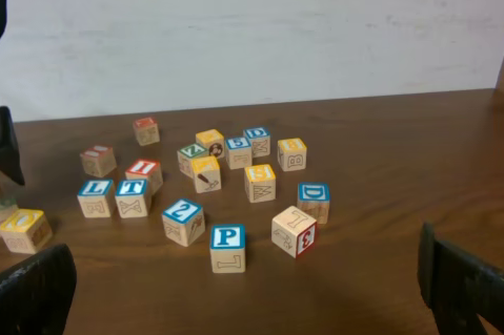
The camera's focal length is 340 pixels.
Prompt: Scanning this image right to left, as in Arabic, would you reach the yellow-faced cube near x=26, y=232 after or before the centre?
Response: after

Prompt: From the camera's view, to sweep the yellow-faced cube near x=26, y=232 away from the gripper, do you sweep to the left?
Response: yes

